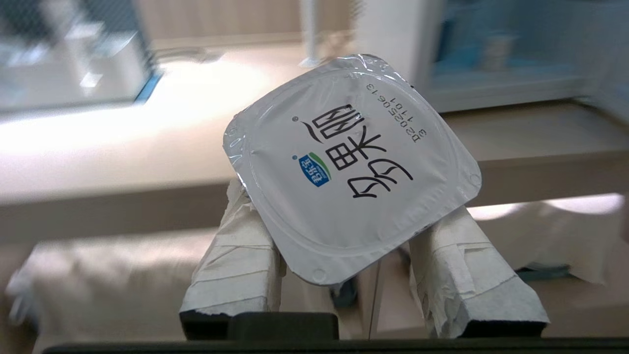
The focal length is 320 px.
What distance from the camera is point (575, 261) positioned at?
79.7 centimetres

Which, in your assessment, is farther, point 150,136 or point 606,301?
point 606,301

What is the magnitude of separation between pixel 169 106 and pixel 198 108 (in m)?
0.067

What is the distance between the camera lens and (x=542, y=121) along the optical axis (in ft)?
1.782

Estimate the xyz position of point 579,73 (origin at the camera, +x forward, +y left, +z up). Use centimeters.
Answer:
(57.2, -47.9, 18.9)

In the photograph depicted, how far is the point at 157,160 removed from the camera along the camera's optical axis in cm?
48.0

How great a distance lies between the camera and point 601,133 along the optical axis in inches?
20.00

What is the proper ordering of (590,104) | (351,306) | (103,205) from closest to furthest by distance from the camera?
1. (103,205)
2. (590,104)
3. (351,306)

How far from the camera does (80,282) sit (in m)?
0.709

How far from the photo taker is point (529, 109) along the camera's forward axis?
0.578m

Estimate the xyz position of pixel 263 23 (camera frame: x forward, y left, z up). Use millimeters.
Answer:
(955, 158, 462)

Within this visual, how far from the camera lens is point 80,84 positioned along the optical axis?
62.2 cm

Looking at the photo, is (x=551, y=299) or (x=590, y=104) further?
(x=551, y=299)

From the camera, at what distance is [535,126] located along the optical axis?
0.529m

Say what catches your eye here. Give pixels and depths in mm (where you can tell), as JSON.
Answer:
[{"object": "worktop", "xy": [122, 142], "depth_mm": 528}, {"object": "cup", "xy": [351, 167]}]

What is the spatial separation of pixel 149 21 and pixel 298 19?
0.429 metres

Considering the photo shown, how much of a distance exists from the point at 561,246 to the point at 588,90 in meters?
0.409

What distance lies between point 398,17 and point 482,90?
18.9 cm
